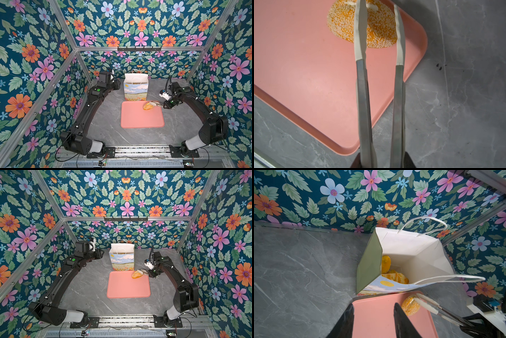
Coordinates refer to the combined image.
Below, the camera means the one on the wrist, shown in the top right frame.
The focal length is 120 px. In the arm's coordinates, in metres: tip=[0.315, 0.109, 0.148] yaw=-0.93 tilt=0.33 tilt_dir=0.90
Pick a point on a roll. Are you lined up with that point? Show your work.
Roll: pixel (343, 24)
Spot straight below the gripper: (380, 158)
Gap right in the image ~ -0.060 m
Gap up in the image ~ 0.124 m
Image right, in the arm's axes = (cos(yaw), sin(yaw)) = (cos(-0.93), sin(-0.93)) = (0.598, -0.802)
Image up, in the arm's axes = (-sin(yaw), cos(yaw)) = (0.802, 0.598)
Move = gap right * image right + gap up * image up = -0.060 * (0.598, -0.802) + 0.124 * (0.802, 0.598) = (0.064, 0.122) m
Target = tip + move = (0.315, 0.109) + (0.064, 0.122) = (0.379, 0.231) m
Distance to move = sqrt(0.064**2 + 0.122**2) = 0.138 m
Lined up (within 0.02 m)? 0.138 >= 0.02, so no
